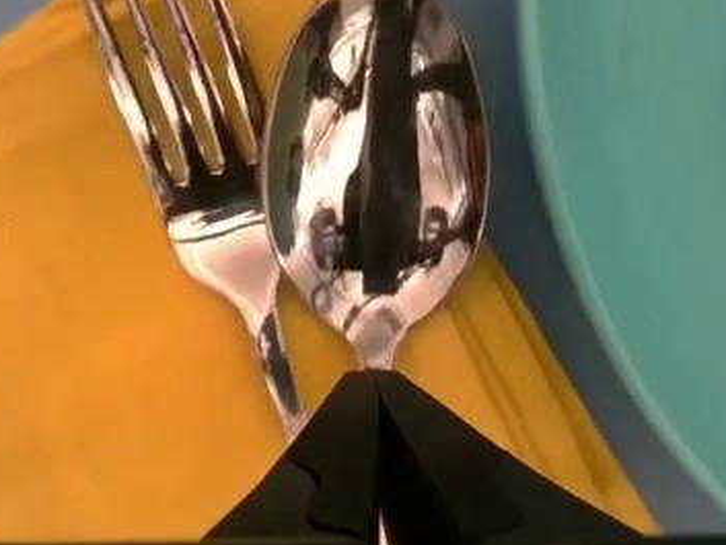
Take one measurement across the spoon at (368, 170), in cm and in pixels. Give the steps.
True size ≈ 4.0 cm
Edges: (262, 170), (488, 170)
Size in the image = 488 - 262 = 226 px
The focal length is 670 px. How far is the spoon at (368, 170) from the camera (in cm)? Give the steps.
Distance = focal length × true size / size in the image = 670 × 4.0 / 226 = 11.9 cm
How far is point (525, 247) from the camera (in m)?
0.14
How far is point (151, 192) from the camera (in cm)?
12.6
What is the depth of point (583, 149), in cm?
13.3
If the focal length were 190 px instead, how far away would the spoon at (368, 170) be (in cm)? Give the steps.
Distance = focal length × true size / size in the image = 190 × 4.0 / 226 = 3.4 cm
